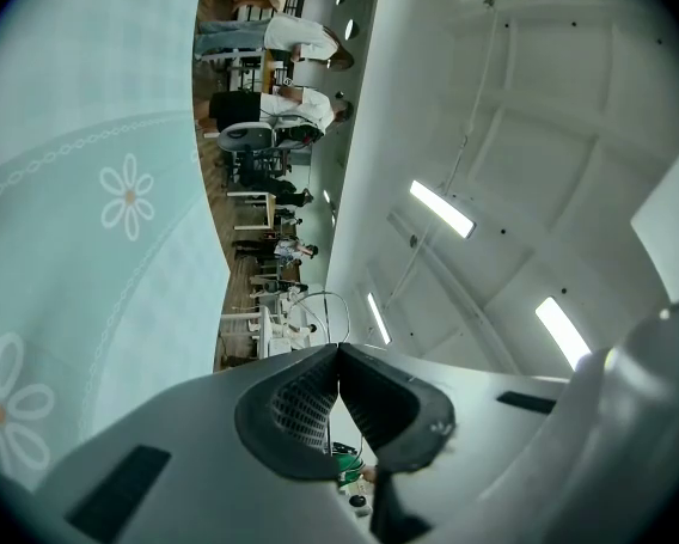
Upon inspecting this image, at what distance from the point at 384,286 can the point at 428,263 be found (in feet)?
5.299

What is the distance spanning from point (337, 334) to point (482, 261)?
3.755 meters

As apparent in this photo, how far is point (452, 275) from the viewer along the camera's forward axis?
2.675 metres

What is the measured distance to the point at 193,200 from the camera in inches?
17.08

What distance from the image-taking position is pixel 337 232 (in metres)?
4.211

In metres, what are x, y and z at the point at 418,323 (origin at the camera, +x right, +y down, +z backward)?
(1.664, 1.095, -3.597)

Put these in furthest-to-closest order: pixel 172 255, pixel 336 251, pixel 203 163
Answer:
pixel 336 251 → pixel 203 163 → pixel 172 255

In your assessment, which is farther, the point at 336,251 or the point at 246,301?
the point at 336,251

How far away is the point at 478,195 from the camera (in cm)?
223.2

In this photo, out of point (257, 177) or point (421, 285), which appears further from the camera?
point (421, 285)

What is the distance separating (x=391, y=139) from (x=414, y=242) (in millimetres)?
2209

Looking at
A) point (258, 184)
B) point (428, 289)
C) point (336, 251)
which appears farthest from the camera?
point (336, 251)

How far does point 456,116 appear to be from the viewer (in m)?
2.196

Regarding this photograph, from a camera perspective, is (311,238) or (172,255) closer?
(172,255)

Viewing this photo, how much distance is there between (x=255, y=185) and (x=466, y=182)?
134.18 inches

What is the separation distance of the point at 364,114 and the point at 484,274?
335.1 cm

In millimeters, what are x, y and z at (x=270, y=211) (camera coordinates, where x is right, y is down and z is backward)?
(-1220, -1075, -2960)

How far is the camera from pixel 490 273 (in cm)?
219.7

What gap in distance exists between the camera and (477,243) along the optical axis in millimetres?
2363

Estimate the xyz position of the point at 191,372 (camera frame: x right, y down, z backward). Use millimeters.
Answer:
(-418, 298, -398)

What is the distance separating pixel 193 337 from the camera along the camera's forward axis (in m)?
0.438

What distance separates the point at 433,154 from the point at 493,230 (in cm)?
188.2

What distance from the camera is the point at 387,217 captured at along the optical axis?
4.105 meters
